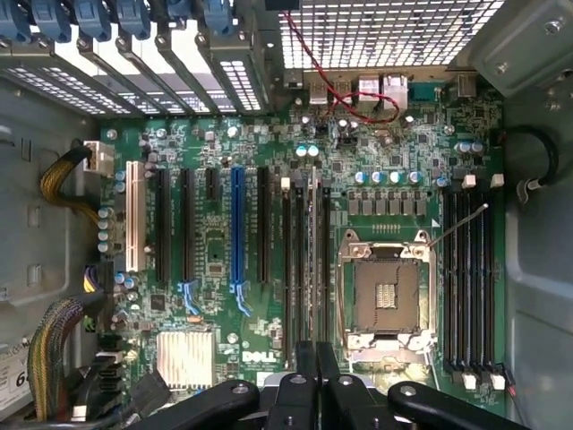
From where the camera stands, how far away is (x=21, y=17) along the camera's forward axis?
0.171 m

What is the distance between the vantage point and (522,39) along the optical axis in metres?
0.178

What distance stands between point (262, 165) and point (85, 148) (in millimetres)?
128

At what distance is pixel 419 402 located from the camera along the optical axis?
87 mm

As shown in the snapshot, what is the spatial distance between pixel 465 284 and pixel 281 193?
15.9 cm

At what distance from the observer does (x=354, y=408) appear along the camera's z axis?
8.4 centimetres

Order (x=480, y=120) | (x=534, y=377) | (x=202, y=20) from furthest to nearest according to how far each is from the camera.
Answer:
1. (x=480, y=120)
2. (x=534, y=377)
3. (x=202, y=20)

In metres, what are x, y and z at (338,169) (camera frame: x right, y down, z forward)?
(0.042, -0.039, 0.279)

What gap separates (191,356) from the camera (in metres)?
0.275

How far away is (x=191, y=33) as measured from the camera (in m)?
0.176

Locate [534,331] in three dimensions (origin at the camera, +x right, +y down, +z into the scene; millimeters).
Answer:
(171, 77, 239)

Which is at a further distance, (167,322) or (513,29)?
(167,322)

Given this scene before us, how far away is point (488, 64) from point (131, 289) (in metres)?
0.303

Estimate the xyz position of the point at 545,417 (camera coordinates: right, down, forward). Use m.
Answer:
(0.170, 0.129, 0.229)

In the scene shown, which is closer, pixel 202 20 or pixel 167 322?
pixel 202 20

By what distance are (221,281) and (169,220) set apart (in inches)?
2.55

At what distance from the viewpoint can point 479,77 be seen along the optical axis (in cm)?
25.5

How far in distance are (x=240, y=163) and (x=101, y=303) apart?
142 millimetres

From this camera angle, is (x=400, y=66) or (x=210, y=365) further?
(x=210, y=365)

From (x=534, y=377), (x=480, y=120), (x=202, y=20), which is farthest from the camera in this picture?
(x=480, y=120)

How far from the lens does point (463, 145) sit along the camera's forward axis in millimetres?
268

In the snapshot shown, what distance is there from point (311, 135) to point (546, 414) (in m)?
0.251

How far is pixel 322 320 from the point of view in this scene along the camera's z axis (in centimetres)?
27.7
